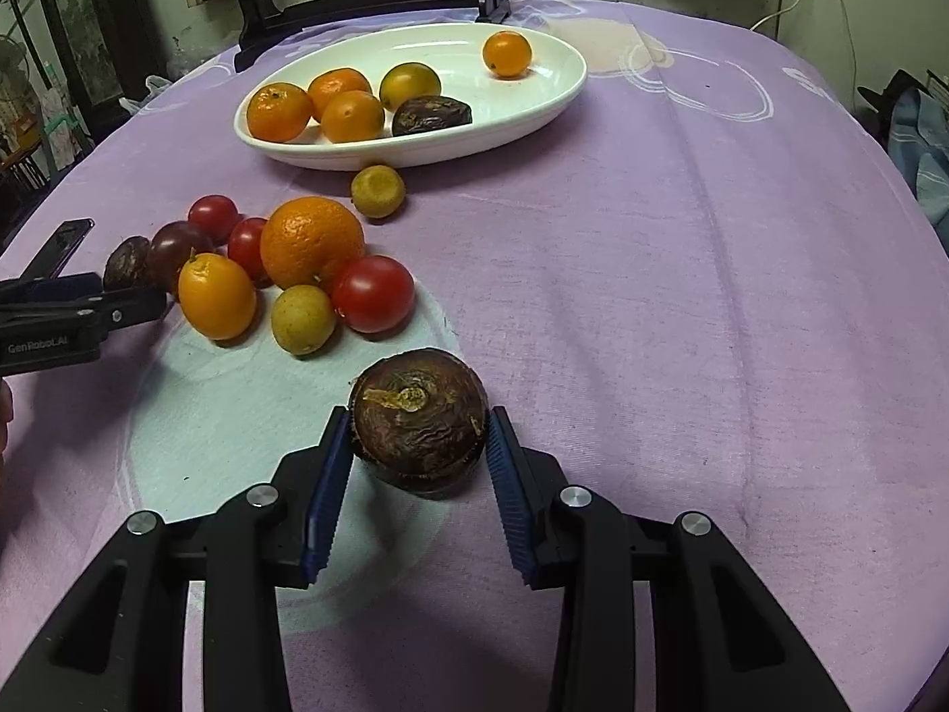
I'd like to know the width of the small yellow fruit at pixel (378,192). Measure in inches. 1.0
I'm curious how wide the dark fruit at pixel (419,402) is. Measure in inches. 1.5
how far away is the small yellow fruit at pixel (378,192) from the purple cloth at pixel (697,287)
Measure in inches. 6.0
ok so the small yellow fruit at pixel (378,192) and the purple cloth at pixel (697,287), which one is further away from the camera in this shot small yellow fruit
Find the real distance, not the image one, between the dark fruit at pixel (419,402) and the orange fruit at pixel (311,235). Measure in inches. 3.2
